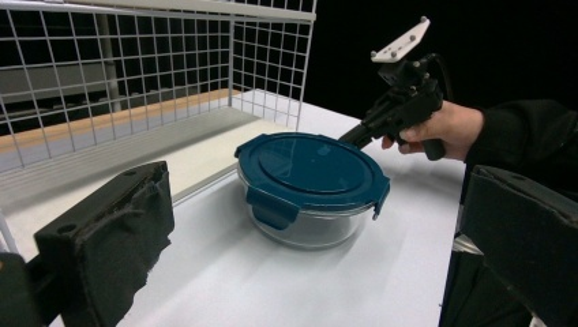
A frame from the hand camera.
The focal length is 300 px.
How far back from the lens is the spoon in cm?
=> I can't answer that: there isn't a spoon in the photo.
